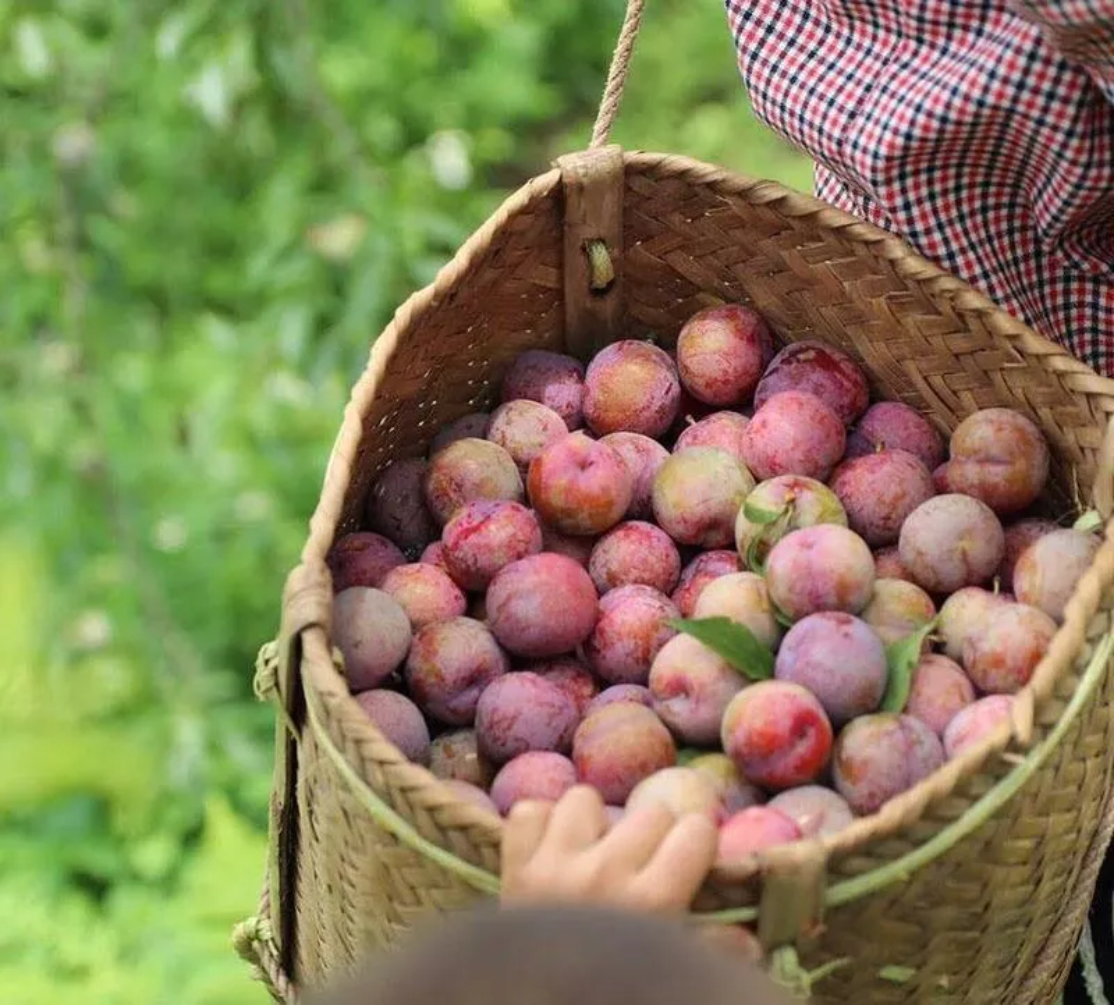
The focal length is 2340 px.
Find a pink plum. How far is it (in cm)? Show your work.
Location: (542, 606)
Opposite edges: (488, 614), (596, 597)
Size in the image = √((596 − 488)² + (614 − 597)²) = 109 px
Real size ≈ 4.6 cm
Depth = focal length × real size / size in the image = 2340 × 4.6 / 109 = 98.8 cm
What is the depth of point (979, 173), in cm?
100.1
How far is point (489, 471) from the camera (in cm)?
104.7
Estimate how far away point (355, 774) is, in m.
0.851
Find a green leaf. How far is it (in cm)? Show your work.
Location: (730, 645)
Opposite edges: (677, 618), (773, 668)
Size in the image = √((773 − 677)² + (668 − 618)²) = 108 px
Real size ≈ 4.3 cm
Depth = focal length × real size / size in the image = 2340 × 4.3 / 108 = 93.2 cm
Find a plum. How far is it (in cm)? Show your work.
Location: (883, 759)
Opposite edges: (836, 785), (932, 731)
Size in the image = √((932 − 836)² + (785 − 731)²) = 110 px
Real size ≈ 4.2 cm
Depth = focal length × real size / size in the image = 2340 × 4.2 / 110 = 89.3 cm
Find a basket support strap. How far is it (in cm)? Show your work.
Location: (592, 248)
Opposite edges: (589, 357), (595, 148)
Size in the image = √((595 − 589)² + (357 − 148)²) = 209 px
Real size ≈ 9.8 cm
Depth = focal length × real size / size in the image = 2340 × 9.8 / 209 = 109.7 cm
